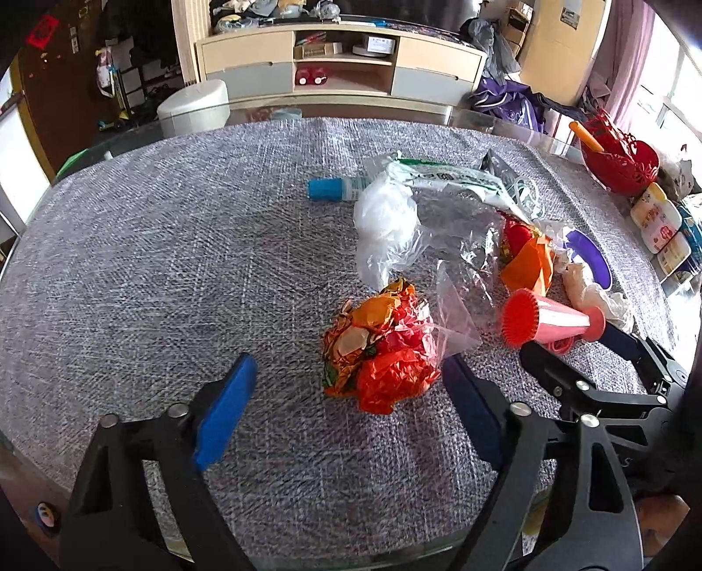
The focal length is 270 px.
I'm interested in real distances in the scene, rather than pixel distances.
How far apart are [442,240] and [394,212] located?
0.06m

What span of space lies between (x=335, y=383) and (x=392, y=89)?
1.47m

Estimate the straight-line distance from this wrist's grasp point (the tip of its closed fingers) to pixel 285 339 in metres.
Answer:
0.04

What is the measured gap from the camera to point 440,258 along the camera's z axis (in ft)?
0.59

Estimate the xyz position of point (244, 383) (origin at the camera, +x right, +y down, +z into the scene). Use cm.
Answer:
(-4.2, 3.9, 9.4)

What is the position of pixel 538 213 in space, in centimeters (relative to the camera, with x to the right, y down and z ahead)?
(16.5, -6.2, 19.3)

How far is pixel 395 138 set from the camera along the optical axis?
0.889ft

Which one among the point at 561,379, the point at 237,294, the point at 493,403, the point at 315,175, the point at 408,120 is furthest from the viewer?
the point at 408,120

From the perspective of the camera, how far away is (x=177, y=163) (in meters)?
0.23

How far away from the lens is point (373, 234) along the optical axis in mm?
142

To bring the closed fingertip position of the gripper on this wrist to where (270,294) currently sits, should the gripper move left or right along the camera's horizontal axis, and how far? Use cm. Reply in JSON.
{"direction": "left", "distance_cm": 4.9}

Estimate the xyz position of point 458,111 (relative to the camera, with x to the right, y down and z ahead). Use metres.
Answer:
(0.178, -0.285, 0.360)

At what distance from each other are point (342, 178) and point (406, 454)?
183 millimetres

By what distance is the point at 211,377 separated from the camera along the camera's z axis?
125 mm

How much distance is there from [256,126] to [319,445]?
0.32m

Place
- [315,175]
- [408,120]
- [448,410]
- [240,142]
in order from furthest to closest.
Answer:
[408,120] → [240,142] → [315,175] → [448,410]

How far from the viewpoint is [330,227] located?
18.6 centimetres

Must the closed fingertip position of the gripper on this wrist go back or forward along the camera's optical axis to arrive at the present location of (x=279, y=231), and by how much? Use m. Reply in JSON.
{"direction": "forward", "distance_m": 0.052}

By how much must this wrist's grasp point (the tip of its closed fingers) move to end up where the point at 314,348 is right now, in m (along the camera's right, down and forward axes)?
(-0.020, 0.000, 0.010)

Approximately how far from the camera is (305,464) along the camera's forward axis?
10.8 cm

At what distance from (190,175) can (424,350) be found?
253 millimetres

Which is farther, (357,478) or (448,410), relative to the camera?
(448,410)

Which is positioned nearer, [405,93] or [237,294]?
[237,294]

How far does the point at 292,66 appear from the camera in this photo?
3.228 feet

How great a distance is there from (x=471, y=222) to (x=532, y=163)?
0.24 metres

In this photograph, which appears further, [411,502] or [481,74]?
[481,74]

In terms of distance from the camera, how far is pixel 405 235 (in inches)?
5.82
